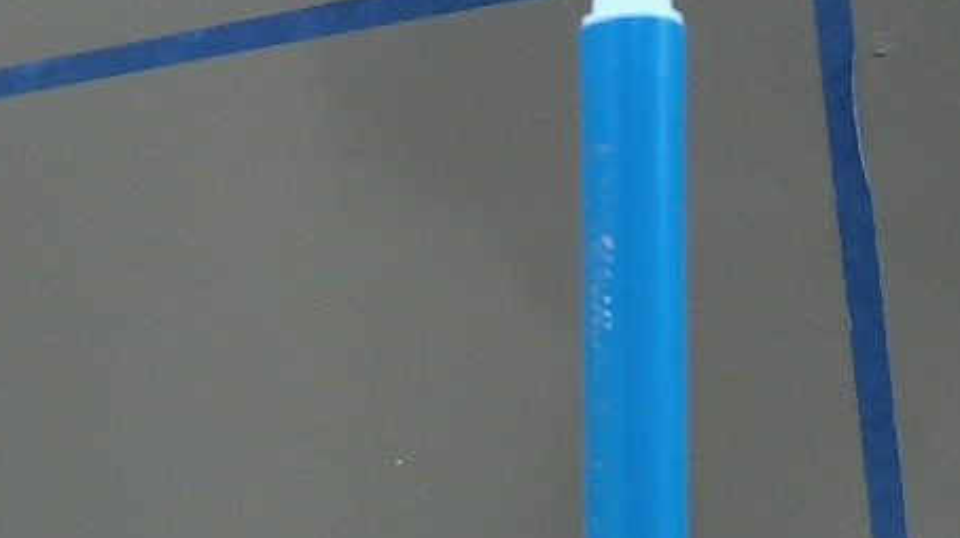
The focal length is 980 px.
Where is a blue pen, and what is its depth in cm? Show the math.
Position in the image: (632, 39)
Opposite edges: (586, 367), (686, 367)
Size in the image = 686 − 586 = 100 px
Real size ≈ 1.3 cm
Distance = focal length × real size ÷ size in the image = 980 × 1.3 ÷ 100 = 12.7 cm
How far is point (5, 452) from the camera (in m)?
0.360
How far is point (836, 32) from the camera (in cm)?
27.7
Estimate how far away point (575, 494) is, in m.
0.308
